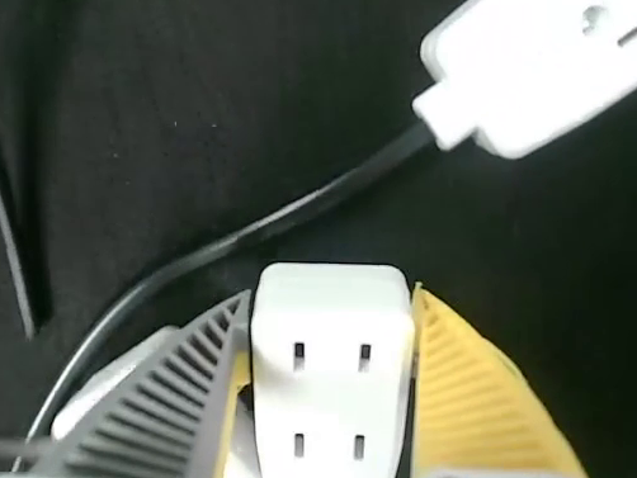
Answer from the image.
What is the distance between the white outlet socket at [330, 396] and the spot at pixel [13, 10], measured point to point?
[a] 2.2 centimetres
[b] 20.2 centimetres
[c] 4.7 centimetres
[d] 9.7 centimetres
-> d
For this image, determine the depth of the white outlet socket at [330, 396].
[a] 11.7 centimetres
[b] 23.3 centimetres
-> a
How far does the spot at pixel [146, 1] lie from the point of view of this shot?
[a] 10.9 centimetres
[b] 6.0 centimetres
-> a
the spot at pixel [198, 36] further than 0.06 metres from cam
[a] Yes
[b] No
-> a
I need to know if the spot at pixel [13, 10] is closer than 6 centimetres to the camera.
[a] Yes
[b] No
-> b
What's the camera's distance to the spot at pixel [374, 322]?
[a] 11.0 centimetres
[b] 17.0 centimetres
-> a
